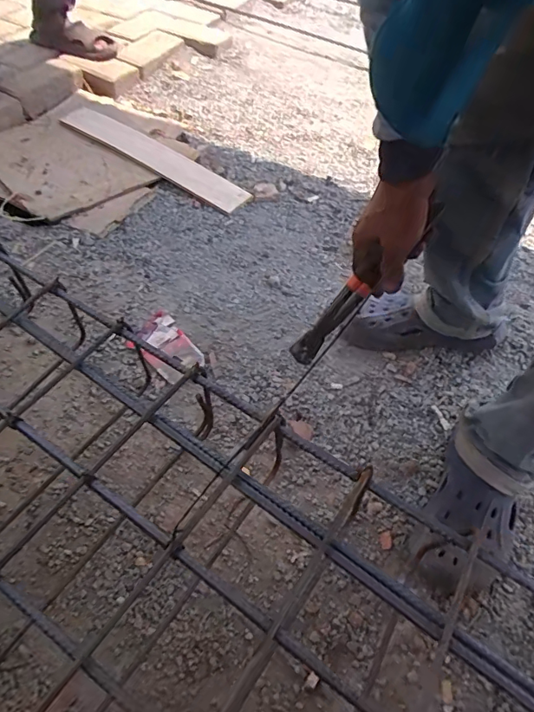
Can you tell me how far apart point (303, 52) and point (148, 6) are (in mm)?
534

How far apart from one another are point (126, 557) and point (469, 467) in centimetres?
44.7

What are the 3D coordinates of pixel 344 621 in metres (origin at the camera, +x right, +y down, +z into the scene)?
(0.091, 0.312, 0.592)

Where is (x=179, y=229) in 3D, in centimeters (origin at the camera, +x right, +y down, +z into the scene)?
(-17.7, -25.7, 102.5)

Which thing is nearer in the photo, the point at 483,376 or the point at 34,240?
the point at 483,376

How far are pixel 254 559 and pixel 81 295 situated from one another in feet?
1.80

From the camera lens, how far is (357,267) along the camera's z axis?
527 millimetres

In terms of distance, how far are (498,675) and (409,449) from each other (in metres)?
0.37

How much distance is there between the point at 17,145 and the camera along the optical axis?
118.7 centimetres

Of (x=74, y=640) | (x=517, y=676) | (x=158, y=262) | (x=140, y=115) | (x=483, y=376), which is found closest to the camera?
(x=517, y=676)

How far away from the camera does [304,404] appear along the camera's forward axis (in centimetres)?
77.5

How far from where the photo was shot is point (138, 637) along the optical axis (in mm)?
573

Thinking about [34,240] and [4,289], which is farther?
[34,240]

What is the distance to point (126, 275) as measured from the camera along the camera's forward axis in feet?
3.06

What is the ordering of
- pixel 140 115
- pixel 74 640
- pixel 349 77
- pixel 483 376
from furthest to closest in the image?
pixel 349 77 → pixel 140 115 → pixel 483 376 → pixel 74 640

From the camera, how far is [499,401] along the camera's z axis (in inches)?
23.95

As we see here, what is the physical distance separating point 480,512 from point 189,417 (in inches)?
16.40

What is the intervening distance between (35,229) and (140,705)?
33.86 inches

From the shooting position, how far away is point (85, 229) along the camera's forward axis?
1.00m

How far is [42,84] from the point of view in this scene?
4.222 ft

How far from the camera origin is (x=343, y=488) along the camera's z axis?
0.70 meters

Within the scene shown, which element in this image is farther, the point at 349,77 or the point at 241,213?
the point at 349,77

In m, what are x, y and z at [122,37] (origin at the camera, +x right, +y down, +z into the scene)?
(-0.416, -0.917, 1.452)
